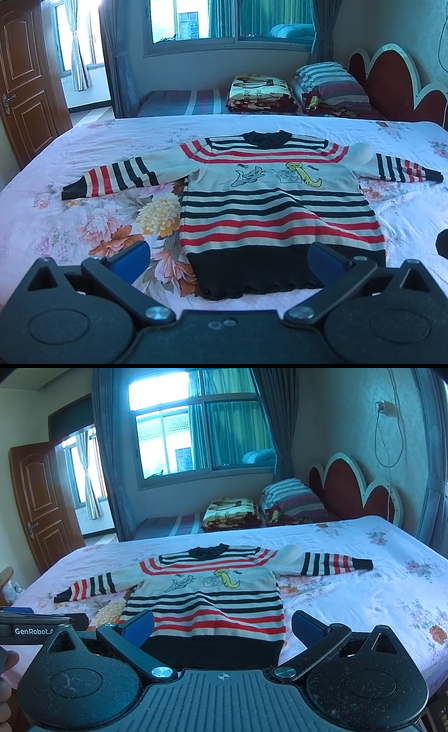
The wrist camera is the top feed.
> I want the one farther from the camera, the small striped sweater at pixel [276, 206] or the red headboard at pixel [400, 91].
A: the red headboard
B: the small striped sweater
A
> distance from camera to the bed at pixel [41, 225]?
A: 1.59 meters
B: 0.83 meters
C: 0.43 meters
C
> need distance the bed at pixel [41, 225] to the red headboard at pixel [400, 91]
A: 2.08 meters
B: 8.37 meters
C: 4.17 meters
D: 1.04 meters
A
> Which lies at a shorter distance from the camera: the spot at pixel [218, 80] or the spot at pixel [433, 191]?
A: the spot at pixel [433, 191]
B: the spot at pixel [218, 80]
A
